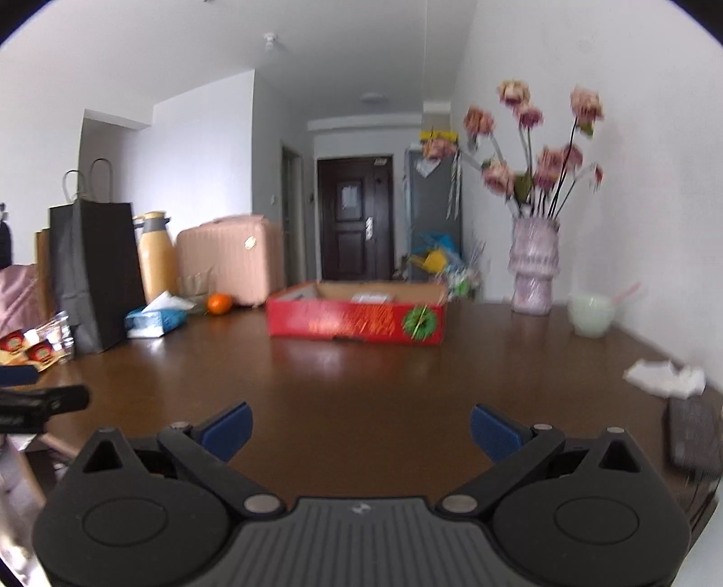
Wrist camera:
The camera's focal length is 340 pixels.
### Nearer to camera: the pale green bowl at (590, 315), or the orange at (219, 304)?
pale green bowl

### Nearer to camera: the red cardboard box at (357, 321), or point (180, 254)?
red cardboard box at (357, 321)

### Nearer to camera: point (318, 385), or point (288, 346)?
point (318, 385)

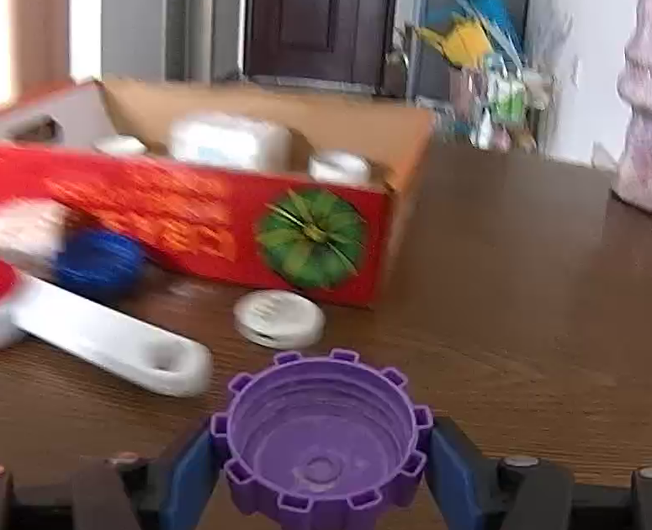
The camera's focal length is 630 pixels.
### Nearer to camera: the table at (616, 351), or the purple cap at (321, 447)?
purple cap

### Nearer to camera: point (75, 494), or point (108, 170)?
point (75, 494)

### Nearer to camera: point (52, 322), or point (342, 70)?
point (52, 322)

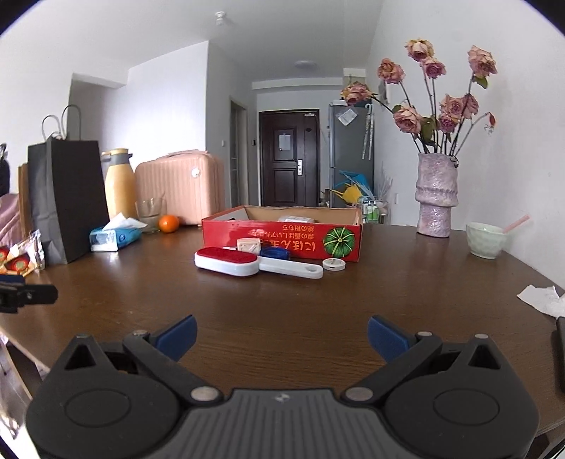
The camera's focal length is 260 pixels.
### Nearer to camera: the small beige cube at (249, 244), or the flower vase at (436, 194)?
small beige cube

### Nearer to camera: the white round disc at (334, 264), or point (249, 196)?
white round disc at (334, 264)

### Nearer to camera: point (315, 309), or the bowl at (486, 240)?
point (315, 309)

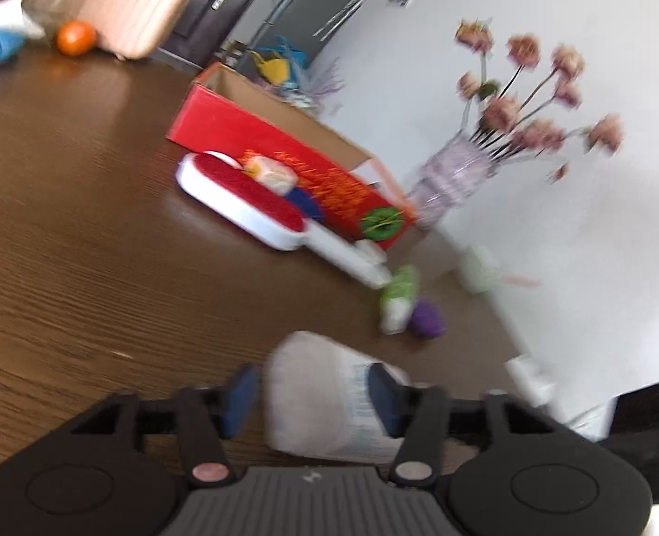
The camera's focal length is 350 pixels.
### Nearer to camera: the lilac vase at (453, 185), or point (585, 393)?
point (585, 393)

### Nearer to camera: point (459, 109), or point (348, 45)?
point (459, 109)

### Nearer to camera: point (104, 171), or point (471, 274)?
point (104, 171)

